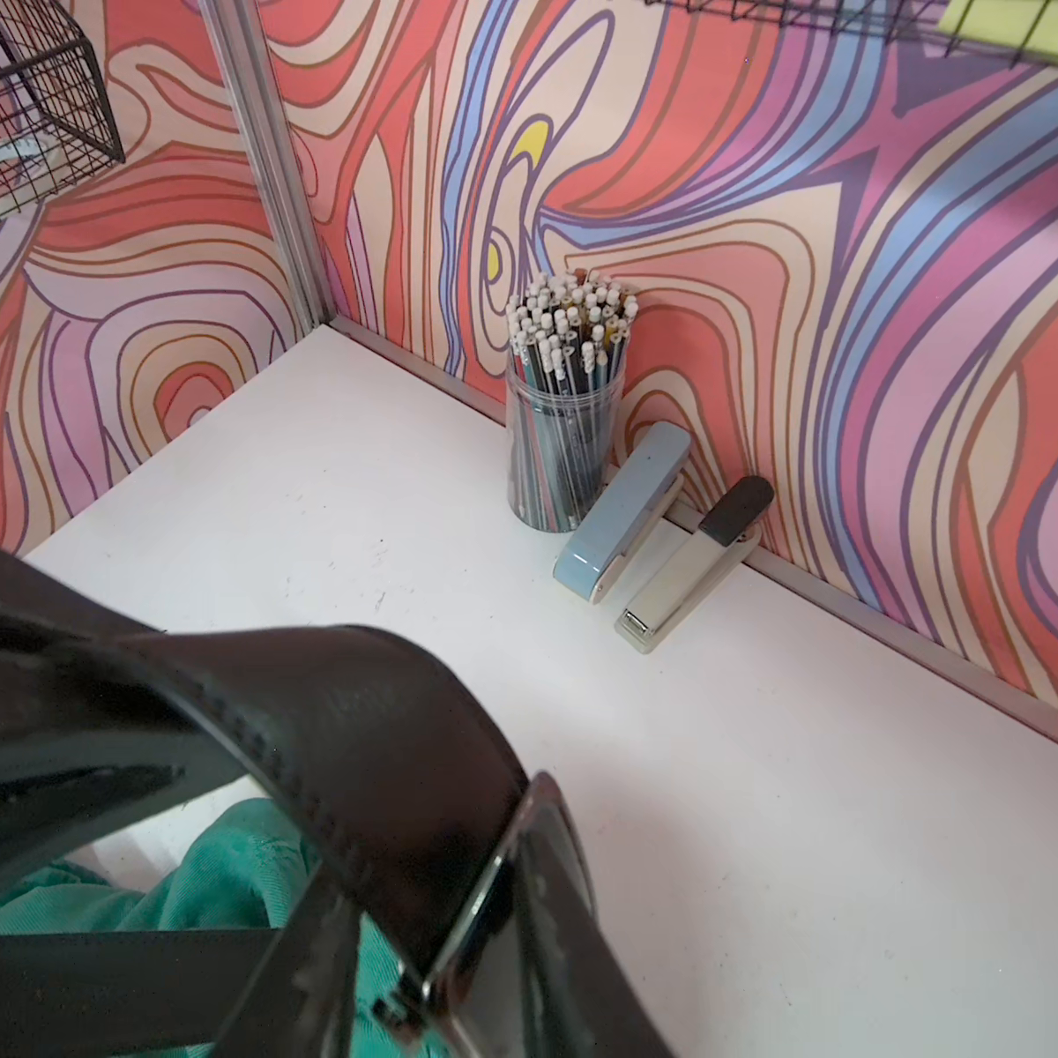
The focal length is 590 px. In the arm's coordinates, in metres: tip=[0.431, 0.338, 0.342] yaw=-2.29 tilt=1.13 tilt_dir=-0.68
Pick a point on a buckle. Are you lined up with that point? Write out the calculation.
Buckle: pixel (505, 915)
Spot straight below the gripper: (487, 982)
Error right in the picture ≈ 0.009 m
Error up in the picture ≈ -0.009 m (measured parallel to the ground, though from here the point appears above the landing spot)
Picture right, in the arm's axes = (cos(yaw), sin(yaw)) = (cos(-2.29), sin(-2.29)) = (-0.659, -0.752)
Picture up, in the arm's axes = (-sin(yaw), cos(yaw)) = (0.752, -0.659)
Move = error right * picture right + error up * picture up = 0.009 * (-0.659, -0.752) + (-0.009) * (0.752, -0.659) = (-0.013, -0.001) m
Goal = tip + move = (0.431, 0.338) + (-0.013, -0.001) = (0.418, 0.337) m
Length of the move = sqrt((-0.013)^2 + (-0.001)^2) = 0.013 m
Lined up (within 0.02 m)? 0.013 < 0.02, so yes
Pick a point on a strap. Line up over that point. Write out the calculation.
Strap: pixel (358, 715)
Spot straight below the gripper: (487, 982)
Error right in the picture ≈ -0.012 m
Error up in the picture ≈ 0.017 m
Picture right, in the arm's axes = (cos(yaw), sin(yaw)) = (cos(-2.29), sin(-2.29)) = (-0.659, -0.752)
Picture up, in the arm's axes = (-sin(yaw), cos(yaw)) = (0.752, -0.659)
Move = error right * picture right + error up * picture up = -0.012 * (-0.659, -0.752) + 0.017 * (0.752, -0.659) = (0.021, -0.002) m
Goal = tip + move = (0.431, 0.338) + (0.021, -0.002) = (0.452, 0.336) m
Length of the move = sqrt(0.021^2 + (-0.002)^2) = 0.021 m
Lined up to begin with (within 0.02 m)? 0.021 >= 0.02, so no
